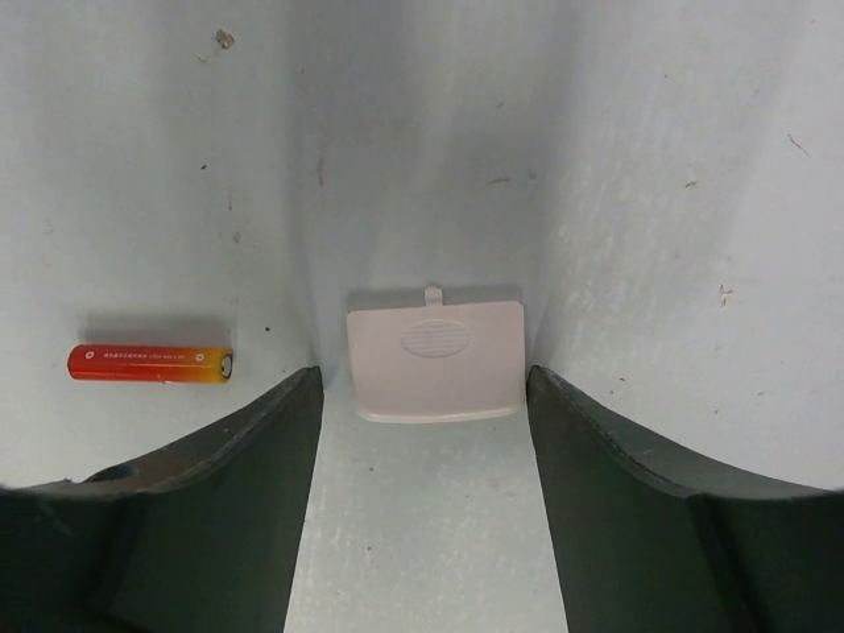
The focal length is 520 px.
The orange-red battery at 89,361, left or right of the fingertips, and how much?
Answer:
Approximately 93 mm left.
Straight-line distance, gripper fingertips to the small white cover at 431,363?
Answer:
About 5 mm from the small white cover at 431,363.
